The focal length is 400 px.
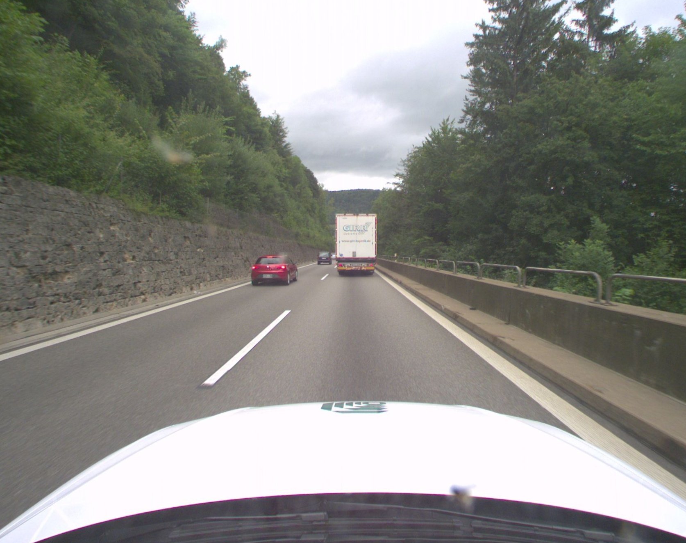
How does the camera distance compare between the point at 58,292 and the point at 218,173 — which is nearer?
the point at 58,292

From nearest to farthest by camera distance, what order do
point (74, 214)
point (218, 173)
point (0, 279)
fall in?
point (0, 279)
point (74, 214)
point (218, 173)

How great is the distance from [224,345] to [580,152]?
16696mm

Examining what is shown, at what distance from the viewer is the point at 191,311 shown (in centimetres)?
1063

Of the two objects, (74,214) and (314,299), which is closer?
(74,214)

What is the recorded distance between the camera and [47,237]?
8.88 m

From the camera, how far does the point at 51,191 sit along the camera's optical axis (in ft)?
30.6

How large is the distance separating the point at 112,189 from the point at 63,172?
2265mm

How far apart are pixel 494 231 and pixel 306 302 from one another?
15935 millimetres

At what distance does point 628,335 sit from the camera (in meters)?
4.38

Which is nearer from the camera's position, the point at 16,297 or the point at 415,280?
the point at 16,297

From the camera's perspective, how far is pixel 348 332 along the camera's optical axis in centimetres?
765

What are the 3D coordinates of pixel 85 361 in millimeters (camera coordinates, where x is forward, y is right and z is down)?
(5742, -3636, 1240)

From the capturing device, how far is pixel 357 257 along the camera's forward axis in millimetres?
24138

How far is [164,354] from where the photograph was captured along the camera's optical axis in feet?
20.2

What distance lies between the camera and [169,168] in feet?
50.1

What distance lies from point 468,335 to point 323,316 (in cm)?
369

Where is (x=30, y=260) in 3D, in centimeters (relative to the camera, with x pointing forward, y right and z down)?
(820, -637, -25)

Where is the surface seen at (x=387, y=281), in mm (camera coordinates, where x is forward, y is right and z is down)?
(20824, 2366, 477)

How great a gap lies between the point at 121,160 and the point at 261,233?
18399mm

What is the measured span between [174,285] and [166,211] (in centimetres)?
319

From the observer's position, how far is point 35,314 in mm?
8030

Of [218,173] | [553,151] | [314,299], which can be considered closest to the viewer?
[314,299]
